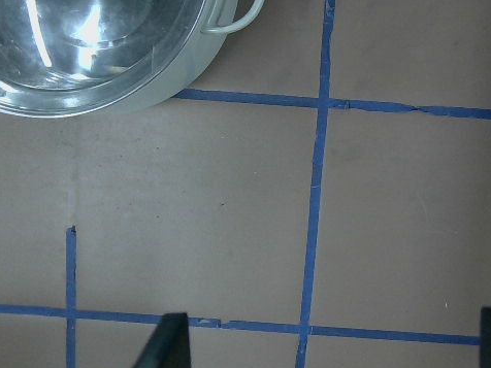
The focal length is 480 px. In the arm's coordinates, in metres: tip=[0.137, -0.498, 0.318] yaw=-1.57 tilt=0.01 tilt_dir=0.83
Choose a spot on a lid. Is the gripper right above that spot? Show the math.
Lid: at (86, 3)
Going straight down, the gripper lands at: (312, 178)
Offset right in the image ≈ -0.168 m
Offset up in the image ≈ 0.151 m
Image right, in the arm's axes = (cos(yaw), sin(yaw)) = (cos(-1.57), sin(-1.57)) = (0.001, -1.000)
Image up, in the arm's axes = (-sin(yaw), cos(yaw)) = (1.000, 0.001)
Move = offset right * image right + offset up * image up = -0.168 * (0.001, -1.000) + 0.151 * (1.000, 0.001) = (0.151, 0.168) m
Target = tip + move = (0.137, -0.498) + (0.151, 0.168) = (0.288, -0.330) m
Length of the move = sqrt(0.151^2 + 0.168^2) = 0.226 m
Lined up (within 0.02 m)? 0.226 >= 0.02, so no
